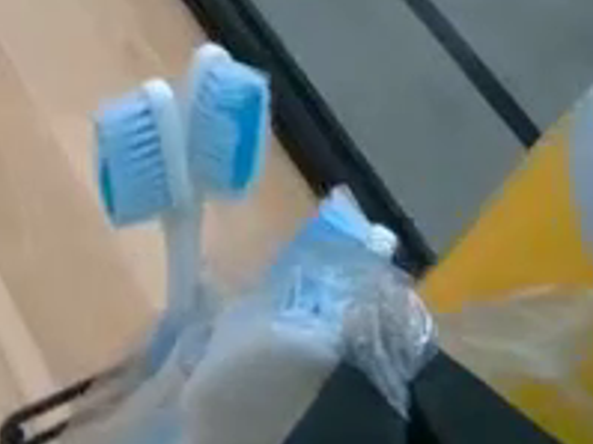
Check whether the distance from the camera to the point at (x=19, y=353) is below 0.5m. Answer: Yes
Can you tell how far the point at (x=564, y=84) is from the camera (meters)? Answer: 2.061m
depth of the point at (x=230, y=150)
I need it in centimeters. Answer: 18.4cm
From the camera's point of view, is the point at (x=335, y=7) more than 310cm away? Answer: No
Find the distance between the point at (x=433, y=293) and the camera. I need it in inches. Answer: 10.0in
